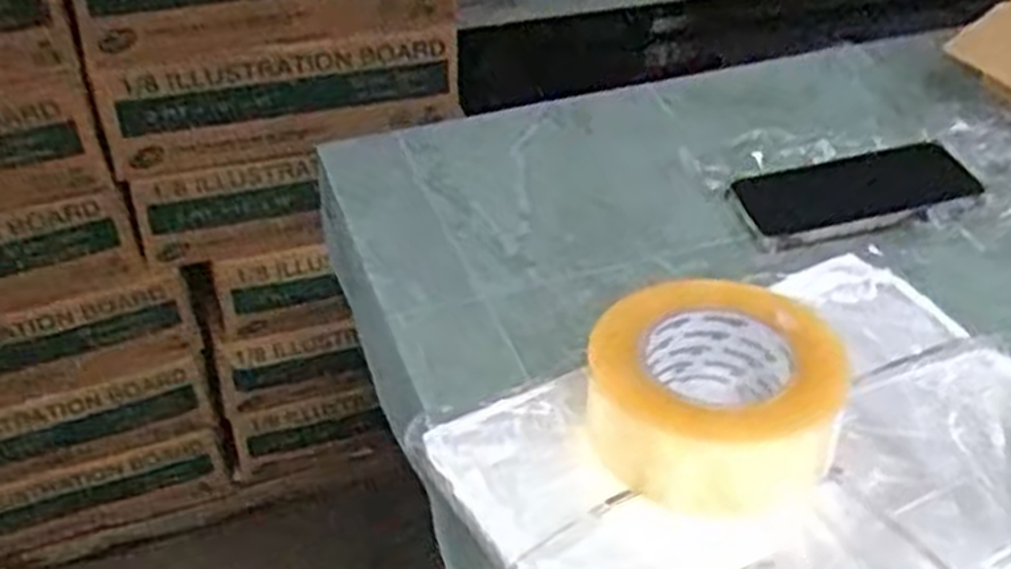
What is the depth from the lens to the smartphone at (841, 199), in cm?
73.9
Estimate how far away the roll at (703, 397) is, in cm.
55.6
